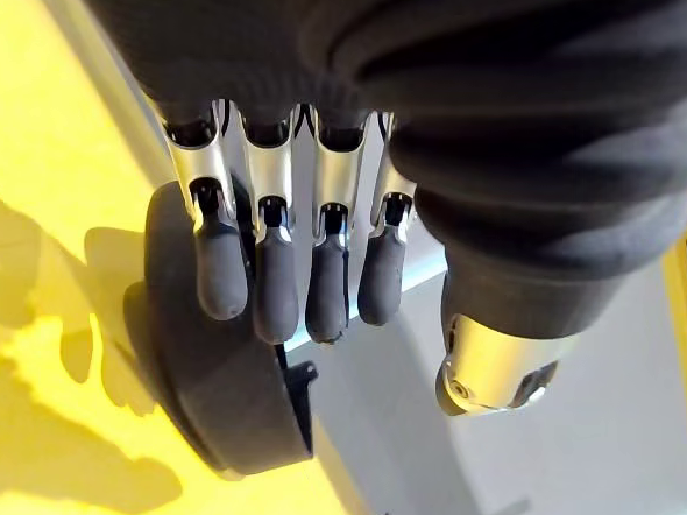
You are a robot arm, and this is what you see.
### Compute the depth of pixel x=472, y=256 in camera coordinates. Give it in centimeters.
6.8 centimetres.

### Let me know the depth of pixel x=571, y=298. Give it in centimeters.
7.2 centimetres.

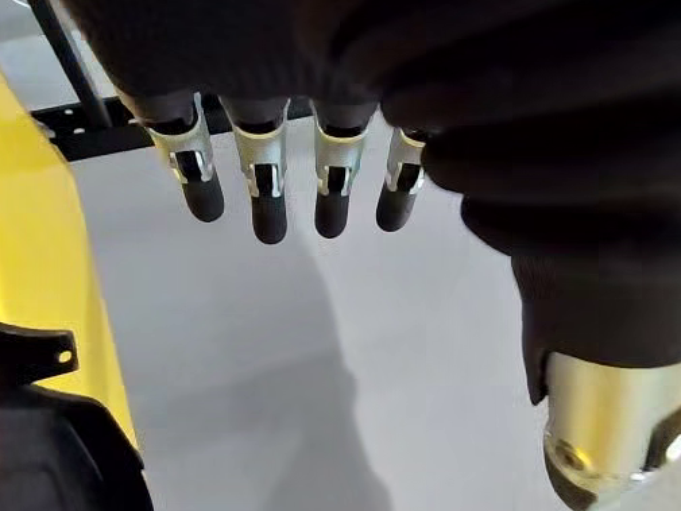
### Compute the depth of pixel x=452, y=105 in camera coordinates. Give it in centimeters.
8.0 centimetres.

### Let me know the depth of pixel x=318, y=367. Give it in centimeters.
63.0 centimetres.

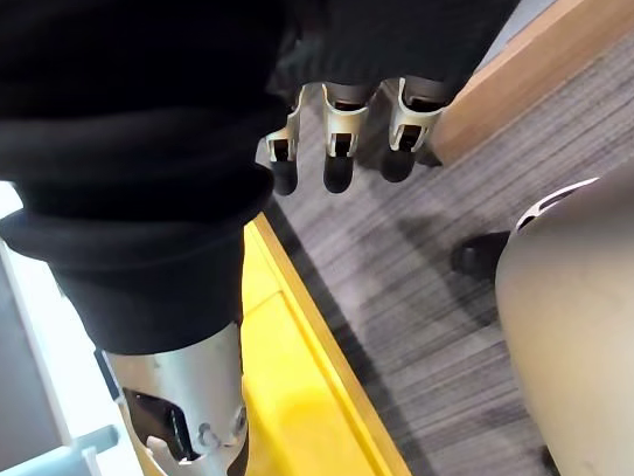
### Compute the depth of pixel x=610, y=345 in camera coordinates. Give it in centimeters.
9.5 centimetres.

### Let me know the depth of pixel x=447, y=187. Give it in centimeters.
63.7 centimetres.

